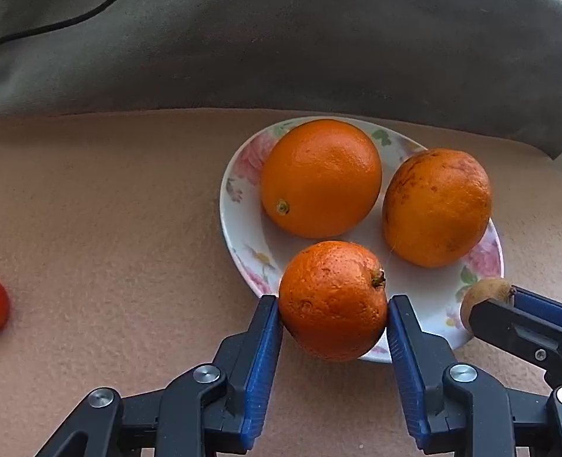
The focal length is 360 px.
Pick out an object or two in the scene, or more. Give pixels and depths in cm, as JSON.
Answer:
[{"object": "small orange", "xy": [333, 299], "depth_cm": 10.3}, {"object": "plate", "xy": [239, 227], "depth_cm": 18.2}]

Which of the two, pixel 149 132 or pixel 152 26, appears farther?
pixel 149 132

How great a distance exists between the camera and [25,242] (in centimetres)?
17.3

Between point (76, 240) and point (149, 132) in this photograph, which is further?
point (149, 132)

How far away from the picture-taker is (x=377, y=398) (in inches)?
6.39

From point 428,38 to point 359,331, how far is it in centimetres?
22.8

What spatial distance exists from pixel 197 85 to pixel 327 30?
93 millimetres

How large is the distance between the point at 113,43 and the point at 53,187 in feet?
0.313

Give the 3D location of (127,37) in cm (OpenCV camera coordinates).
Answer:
(-9.6, -11.0, 17.9)

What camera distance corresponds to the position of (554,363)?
0.322 ft

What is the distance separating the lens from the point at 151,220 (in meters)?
0.202

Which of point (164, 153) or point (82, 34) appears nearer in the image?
point (82, 34)

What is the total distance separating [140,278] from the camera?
0.179 meters

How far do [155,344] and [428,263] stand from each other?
0.152 m

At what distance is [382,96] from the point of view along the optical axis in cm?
27.1

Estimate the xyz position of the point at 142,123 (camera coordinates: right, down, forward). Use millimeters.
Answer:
(-101, -72, 238)

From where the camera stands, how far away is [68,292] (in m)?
0.165

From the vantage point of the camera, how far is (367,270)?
0.357ft
